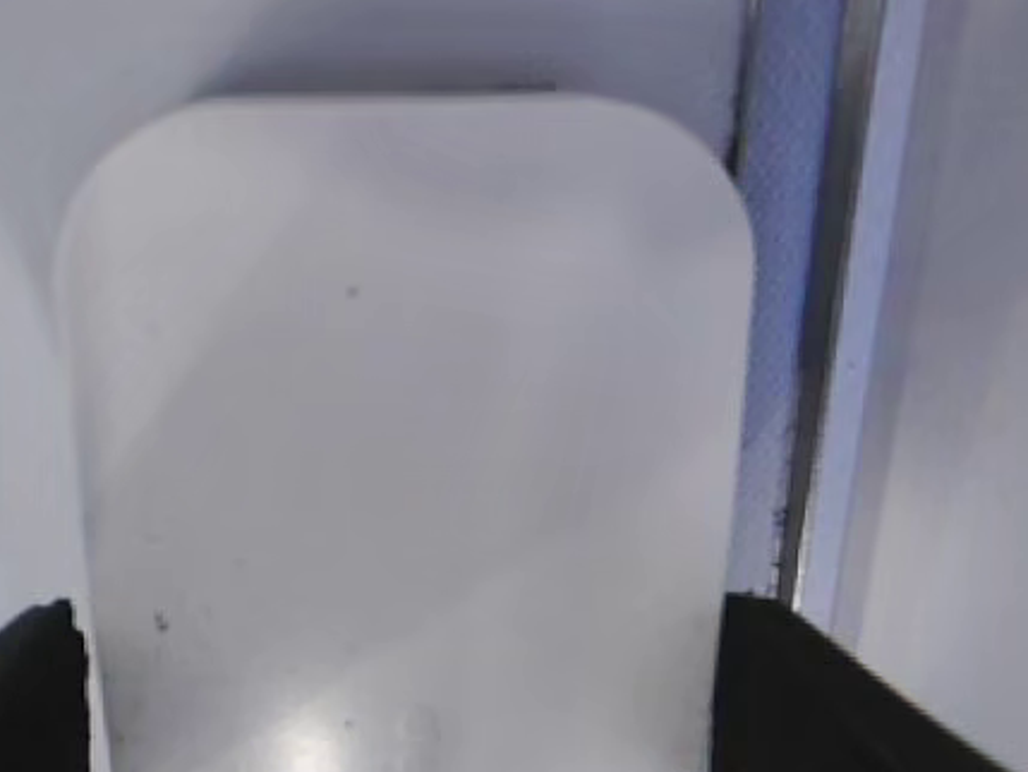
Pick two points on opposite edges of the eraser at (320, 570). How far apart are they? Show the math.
Real span ~ 6.2 cm
Edges: (89, 570), (724, 570)
Apparent span = 724 - 89 = 635 px
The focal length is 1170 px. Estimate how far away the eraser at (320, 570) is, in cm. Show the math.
Distance from the camera = focal length * real span / apparent span = 1170 * 6.2 / 635 = 11.4 cm
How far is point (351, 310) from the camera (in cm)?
10.7
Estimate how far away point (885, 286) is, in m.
0.148
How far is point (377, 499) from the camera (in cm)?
11.2
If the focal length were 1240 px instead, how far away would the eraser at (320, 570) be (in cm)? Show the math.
Distance from the camera = focal length * real span / apparent span = 1240 * 6.2 / 635 = 12.1 cm
